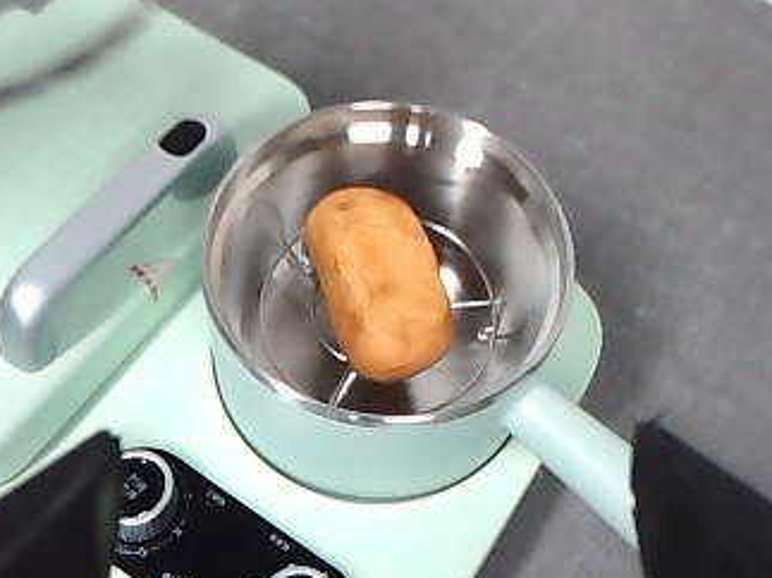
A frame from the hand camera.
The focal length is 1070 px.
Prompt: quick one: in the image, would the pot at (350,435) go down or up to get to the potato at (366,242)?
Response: up

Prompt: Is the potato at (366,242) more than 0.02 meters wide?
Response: Yep.

